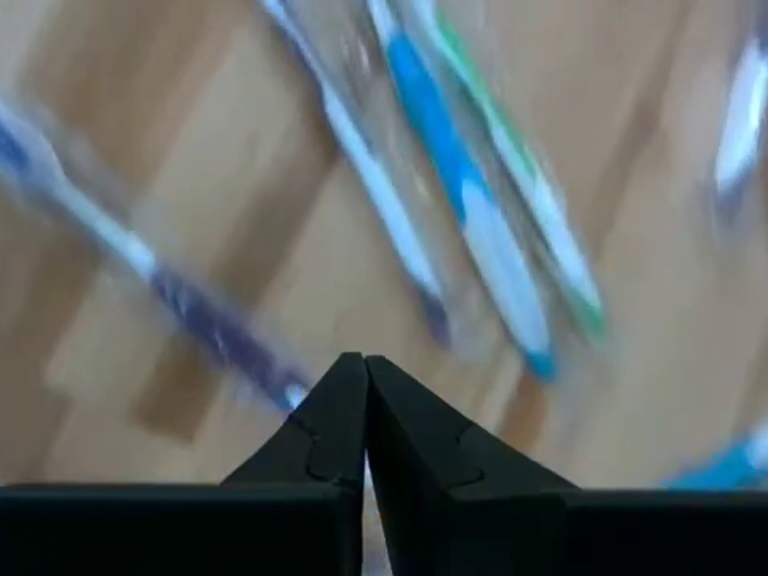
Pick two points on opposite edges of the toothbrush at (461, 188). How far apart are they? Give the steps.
Real span ≈ 1.4 cm
Endpoints: (448, 195), (484, 177)
Span in pixels = sqrt((484 - 448)^2 + (195 - 177)^2) = 40 px
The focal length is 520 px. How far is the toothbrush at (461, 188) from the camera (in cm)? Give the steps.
Distance = focal length * real span / span in pixels = 520 * 1.4 / 40 = 18.2 cm
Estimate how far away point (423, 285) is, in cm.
16.5
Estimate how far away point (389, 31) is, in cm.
16.4
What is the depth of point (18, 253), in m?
0.134
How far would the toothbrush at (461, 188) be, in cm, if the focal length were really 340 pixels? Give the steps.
Distance = focal length * real span / span in pixels = 340 * 1.4 / 40 = 11.9 cm
